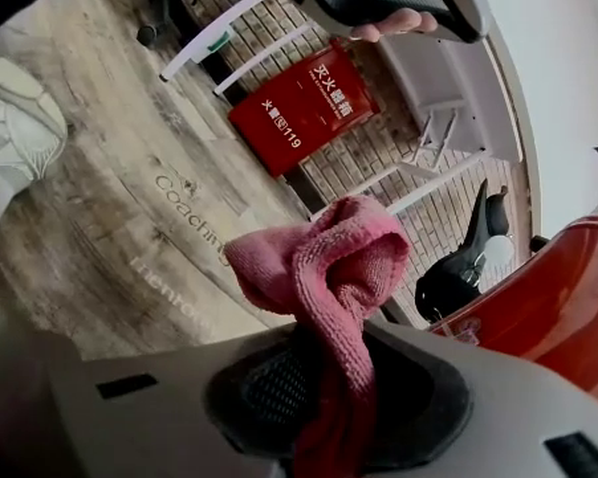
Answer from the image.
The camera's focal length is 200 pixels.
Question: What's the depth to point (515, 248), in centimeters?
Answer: ~108.8cm

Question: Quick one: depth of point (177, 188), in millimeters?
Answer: ~355mm

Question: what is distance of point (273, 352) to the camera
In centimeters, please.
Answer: ~7.5cm

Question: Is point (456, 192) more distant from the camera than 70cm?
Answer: yes

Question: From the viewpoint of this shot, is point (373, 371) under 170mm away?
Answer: yes

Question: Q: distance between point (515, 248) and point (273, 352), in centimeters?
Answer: ~205.6cm

